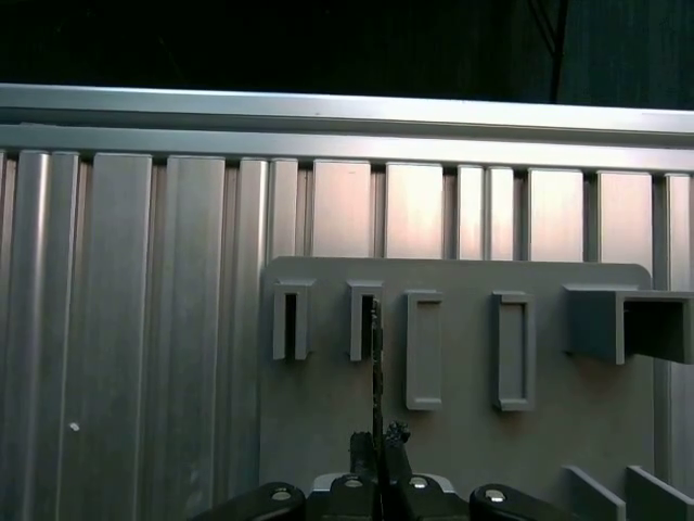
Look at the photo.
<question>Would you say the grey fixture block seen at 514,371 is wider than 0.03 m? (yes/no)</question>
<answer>no</answer>
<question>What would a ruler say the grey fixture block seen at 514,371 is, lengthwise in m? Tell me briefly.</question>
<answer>About 0.059 m, I think.</answer>
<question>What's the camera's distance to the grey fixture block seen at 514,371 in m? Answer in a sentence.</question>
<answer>It's about 0.215 m away.</answer>
